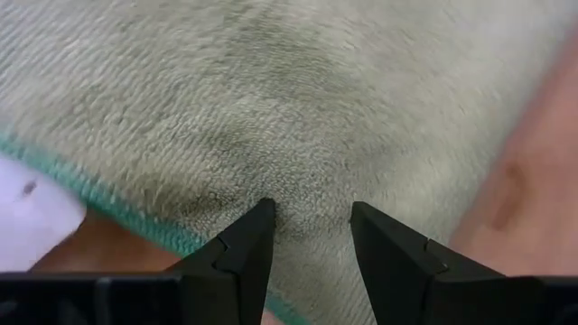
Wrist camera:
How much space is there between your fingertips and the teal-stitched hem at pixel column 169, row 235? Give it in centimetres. About 5.2 centimetres straight-line.
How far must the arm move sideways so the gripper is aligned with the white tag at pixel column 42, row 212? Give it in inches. Approximately 3.3 inches left.
